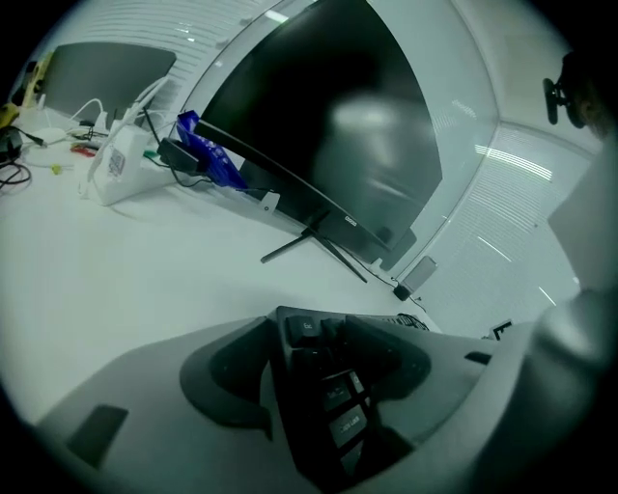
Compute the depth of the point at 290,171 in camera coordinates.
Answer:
about 19 centimeters
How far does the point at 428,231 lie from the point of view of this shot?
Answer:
about 72 centimeters
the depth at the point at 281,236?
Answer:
about 31 centimeters
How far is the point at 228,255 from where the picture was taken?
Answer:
about 17 centimeters
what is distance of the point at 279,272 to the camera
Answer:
about 21 centimeters
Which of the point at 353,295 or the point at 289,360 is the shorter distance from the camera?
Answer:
the point at 289,360
